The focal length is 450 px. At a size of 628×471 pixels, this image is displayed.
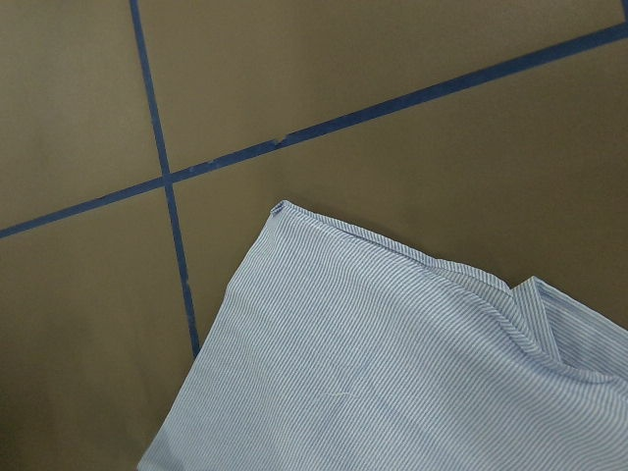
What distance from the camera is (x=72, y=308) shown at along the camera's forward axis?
50.0cm

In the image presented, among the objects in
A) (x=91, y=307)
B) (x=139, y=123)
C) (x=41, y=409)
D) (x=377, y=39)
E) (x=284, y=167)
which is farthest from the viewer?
(x=41, y=409)

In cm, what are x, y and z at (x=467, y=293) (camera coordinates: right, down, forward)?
(10.9, 4.3, 32.3)

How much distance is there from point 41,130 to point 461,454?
53.5 cm

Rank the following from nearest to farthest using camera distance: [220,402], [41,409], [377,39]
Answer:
[377,39] < [220,402] < [41,409]

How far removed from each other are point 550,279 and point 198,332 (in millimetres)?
303

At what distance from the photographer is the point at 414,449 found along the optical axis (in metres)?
0.338

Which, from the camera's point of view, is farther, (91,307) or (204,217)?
(91,307)

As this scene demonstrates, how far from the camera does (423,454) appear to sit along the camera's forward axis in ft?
1.099

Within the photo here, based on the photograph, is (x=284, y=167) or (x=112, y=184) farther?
(x=112, y=184)

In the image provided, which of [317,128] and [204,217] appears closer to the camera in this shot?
[317,128]

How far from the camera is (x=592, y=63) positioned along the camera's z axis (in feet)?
0.959

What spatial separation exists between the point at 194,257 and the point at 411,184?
21.3cm

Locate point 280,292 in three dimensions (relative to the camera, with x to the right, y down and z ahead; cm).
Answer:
(-2.9, 4.9, 38.0)

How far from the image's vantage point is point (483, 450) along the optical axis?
31.9 cm

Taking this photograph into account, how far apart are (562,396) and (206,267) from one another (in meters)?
0.301

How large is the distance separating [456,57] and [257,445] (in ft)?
1.176

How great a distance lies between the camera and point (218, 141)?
41.2 cm

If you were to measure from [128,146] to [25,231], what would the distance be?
0.188m

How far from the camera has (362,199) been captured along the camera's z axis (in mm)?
356

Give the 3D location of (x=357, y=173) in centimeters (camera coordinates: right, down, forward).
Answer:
(3.3, -4.8, 35.7)

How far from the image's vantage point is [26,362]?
1.761 feet

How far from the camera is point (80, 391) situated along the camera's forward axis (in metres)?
0.499
